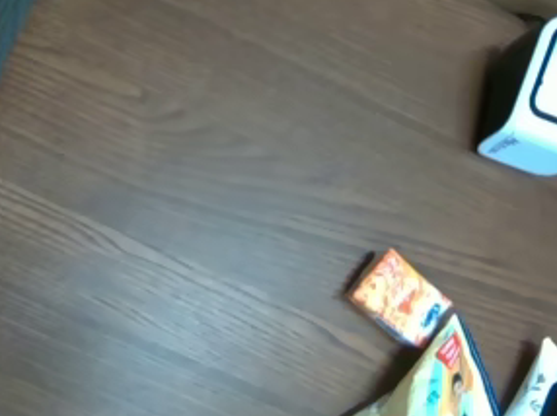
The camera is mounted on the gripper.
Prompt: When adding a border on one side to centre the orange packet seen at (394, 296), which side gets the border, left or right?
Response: Right.

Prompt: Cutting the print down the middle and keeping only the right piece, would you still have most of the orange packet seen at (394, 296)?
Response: Yes.

